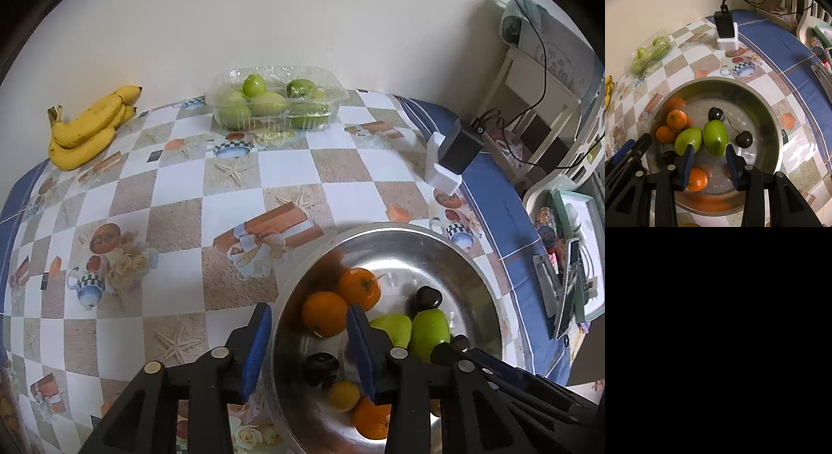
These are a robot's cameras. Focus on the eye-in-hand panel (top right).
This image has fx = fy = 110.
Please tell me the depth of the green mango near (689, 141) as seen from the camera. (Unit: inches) Roughly 6.0 inches
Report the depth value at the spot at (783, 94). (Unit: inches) Roughly 7.0 inches
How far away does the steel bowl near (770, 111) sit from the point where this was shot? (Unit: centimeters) Roughly 14.4 centimeters
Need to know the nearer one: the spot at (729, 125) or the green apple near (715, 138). The green apple near (715, 138)
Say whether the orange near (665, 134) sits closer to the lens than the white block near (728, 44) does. Yes
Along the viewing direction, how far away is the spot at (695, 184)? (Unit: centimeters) Roughly 13.2 centimeters
